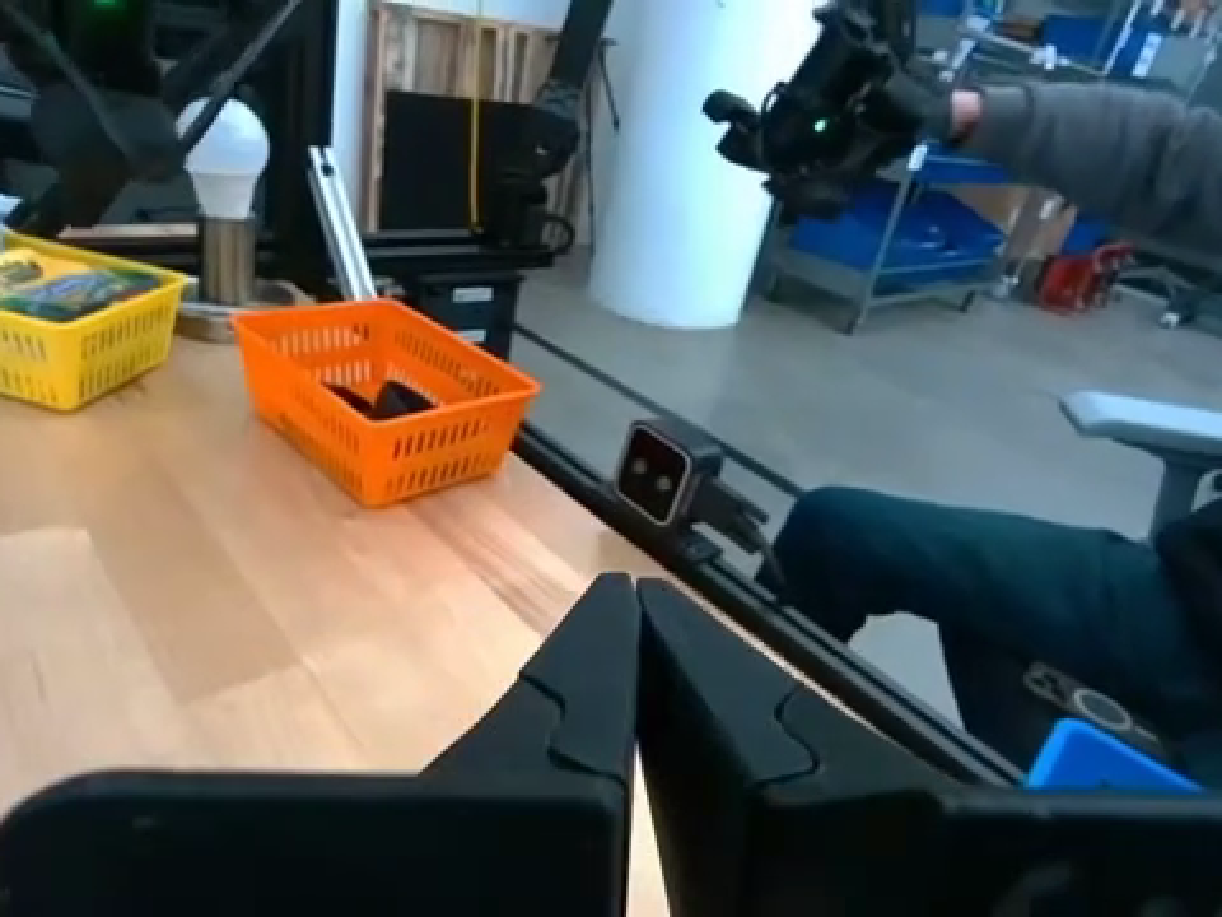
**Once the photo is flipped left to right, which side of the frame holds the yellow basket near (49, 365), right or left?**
Right.

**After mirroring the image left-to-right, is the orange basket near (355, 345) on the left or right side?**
Right.

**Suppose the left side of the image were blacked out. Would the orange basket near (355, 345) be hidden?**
Yes.

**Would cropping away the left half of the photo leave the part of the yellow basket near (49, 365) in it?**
No.

